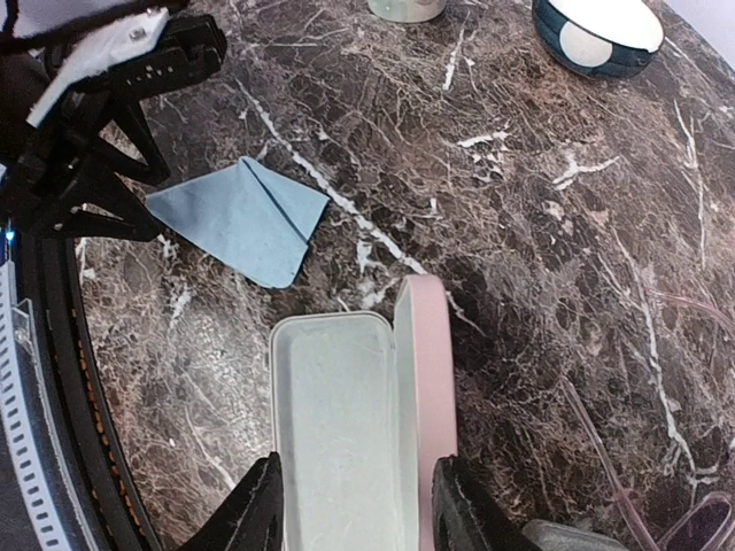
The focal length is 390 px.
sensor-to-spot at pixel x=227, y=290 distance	0.241m
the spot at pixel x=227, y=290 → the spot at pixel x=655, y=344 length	0.281m
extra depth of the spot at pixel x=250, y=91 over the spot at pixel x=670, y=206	0.062m
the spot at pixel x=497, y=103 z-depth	0.267m
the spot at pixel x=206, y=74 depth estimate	0.144m
